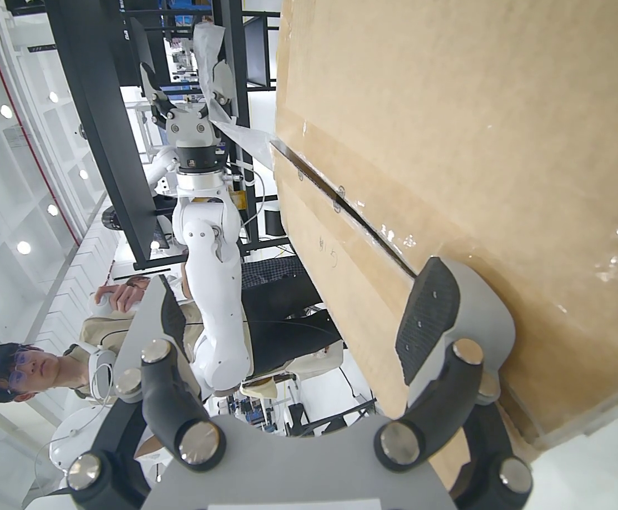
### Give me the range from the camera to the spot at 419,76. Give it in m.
0.100 m.

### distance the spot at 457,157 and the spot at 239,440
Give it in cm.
10.7 cm.

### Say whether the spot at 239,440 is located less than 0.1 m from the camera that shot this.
Yep.

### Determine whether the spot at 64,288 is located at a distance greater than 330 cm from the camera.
Yep.

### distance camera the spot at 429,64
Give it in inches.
3.7 in.

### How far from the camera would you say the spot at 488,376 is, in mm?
75 mm.

